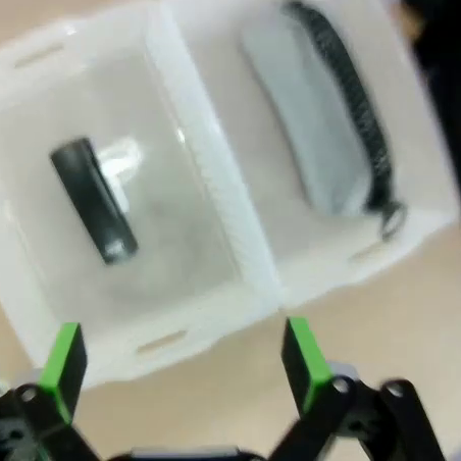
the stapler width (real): 1.3 inches.
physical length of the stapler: 4.4 inches.
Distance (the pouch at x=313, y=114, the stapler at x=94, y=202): 8.0 inches.
